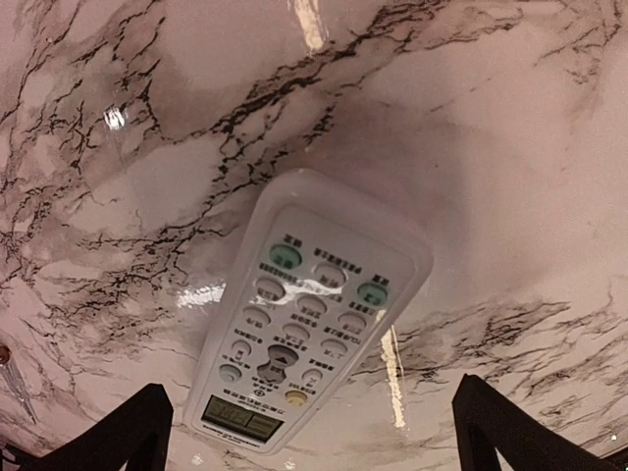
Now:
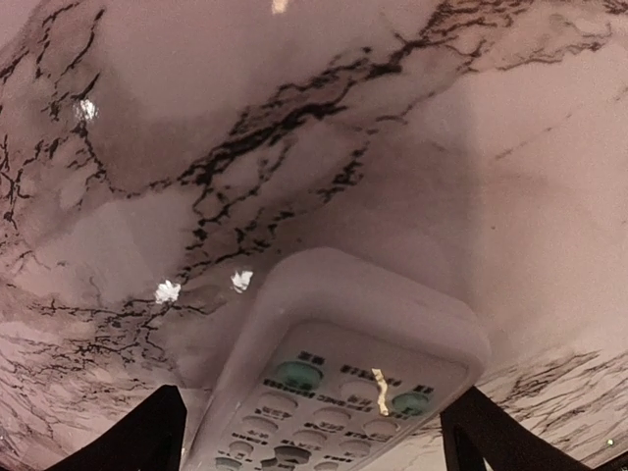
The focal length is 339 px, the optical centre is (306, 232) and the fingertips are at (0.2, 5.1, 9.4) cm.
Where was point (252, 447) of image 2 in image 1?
[250, 348]
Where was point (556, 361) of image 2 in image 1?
[524, 306]
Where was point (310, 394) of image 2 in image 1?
[293, 279]
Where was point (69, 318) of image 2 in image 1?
[112, 250]
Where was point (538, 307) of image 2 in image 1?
[487, 239]
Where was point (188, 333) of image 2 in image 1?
[208, 255]
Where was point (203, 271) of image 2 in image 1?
[223, 199]
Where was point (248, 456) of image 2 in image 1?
[247, 360]
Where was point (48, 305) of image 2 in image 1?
[96, 240]
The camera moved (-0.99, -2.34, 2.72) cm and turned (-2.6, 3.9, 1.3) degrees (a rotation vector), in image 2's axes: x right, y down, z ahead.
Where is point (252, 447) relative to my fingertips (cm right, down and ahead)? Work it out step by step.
Match in image 1: (250, 348)
Lens distortion: too large to triangulate
Depth ≈ 7.5 cm
Right of the camera ≈ -1.4 cm
Down from the camera ≈ 5.5 cm
From the fingertips = (right, down, depth) − fingertips = (-1.4, 5.5, 7.5) − (0.2, 5.1, 9.4) = (-1.6, 0.4, -1.9) cm
If I closed now, would that point be between the fingertips? yes
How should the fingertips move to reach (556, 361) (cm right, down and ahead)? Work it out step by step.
Match in image 1: (524, 306)
Lens distortion: too large to triangulate
Depth ≈ 8.9 cm
Right of the camera ≈ 8.7 cm
Down from the camera ≈ 4.5 cm
From the fingertips = (right, down, depth) − fingertips = (8.7, 4.5, 8.9) − (0.2, 5.1, 9.4) = (8.5, -0.6, -0.5) cm
If I closed now, would that point be between the fingertips? no
